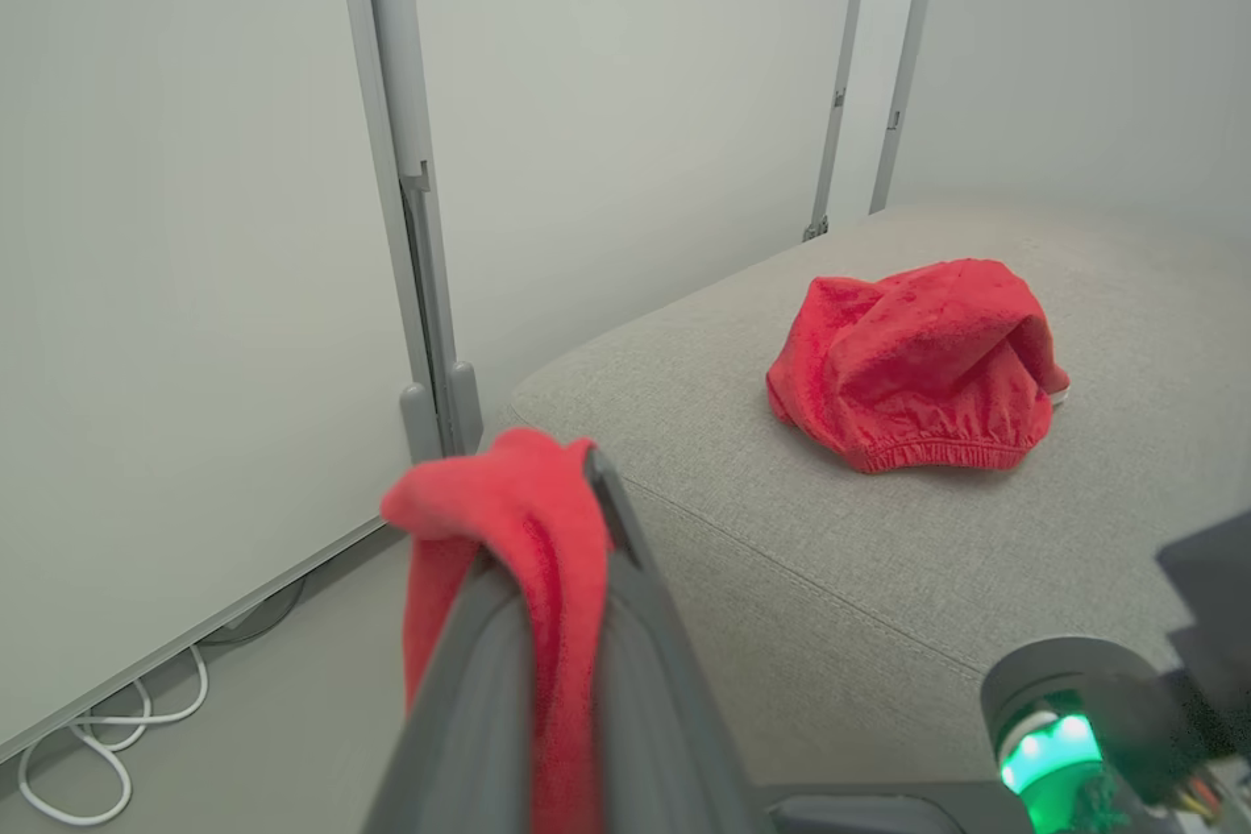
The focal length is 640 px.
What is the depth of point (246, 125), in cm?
57.1
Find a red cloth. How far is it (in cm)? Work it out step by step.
Pixel: (915, 377)
Endpoints: (914, 270), (920, 464)
Span in pixels = sqrt((920 - 914)**2 + (464 - 270)**2) = 194 px
Actual span ~ 12.7 cm
Distance = focal length * actual span / span in pixels = 640 * 12.7 / 194 = 41.9 cm
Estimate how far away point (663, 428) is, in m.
0.508
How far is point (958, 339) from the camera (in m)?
0.390
